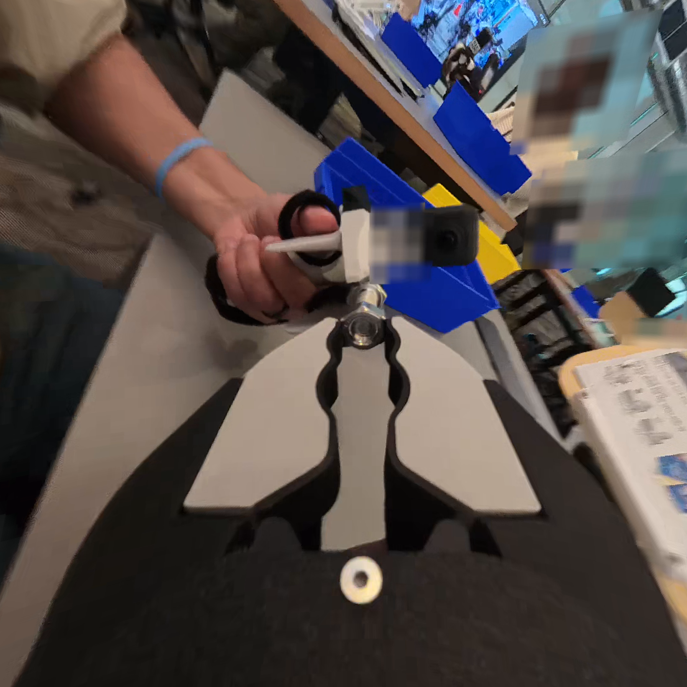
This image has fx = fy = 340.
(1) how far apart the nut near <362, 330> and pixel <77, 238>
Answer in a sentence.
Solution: The nut near <362, 330> and pixel <77, 238> are 129.6 centimeters apart.
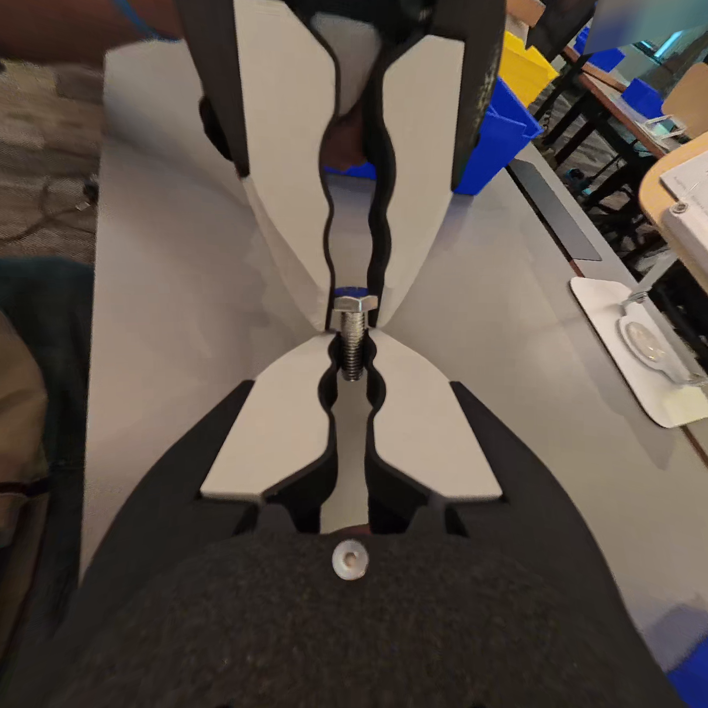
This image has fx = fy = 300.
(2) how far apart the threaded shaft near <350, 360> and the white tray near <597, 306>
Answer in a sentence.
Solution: The threaded shaft near <350, 360> and the white tray near <597, 306> are 47.0 centimeters apart.
